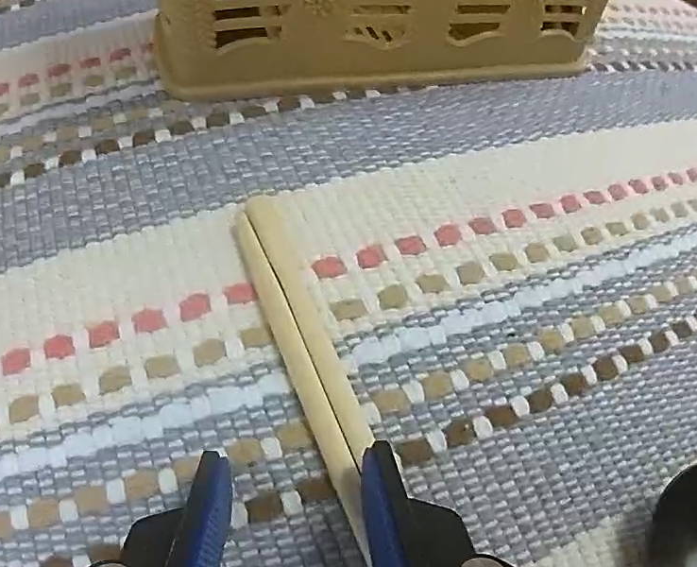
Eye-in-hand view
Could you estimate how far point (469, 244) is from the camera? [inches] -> Somewhere near 7.0 in.
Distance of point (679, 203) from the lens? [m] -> 0.206 m or so.
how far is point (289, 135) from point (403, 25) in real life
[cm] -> 5.8 cm or so.
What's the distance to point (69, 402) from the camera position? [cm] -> 13.3 cm from the camera.
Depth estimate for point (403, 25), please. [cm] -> The depth is 19.4 cm.
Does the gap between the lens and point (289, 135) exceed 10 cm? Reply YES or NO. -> YES
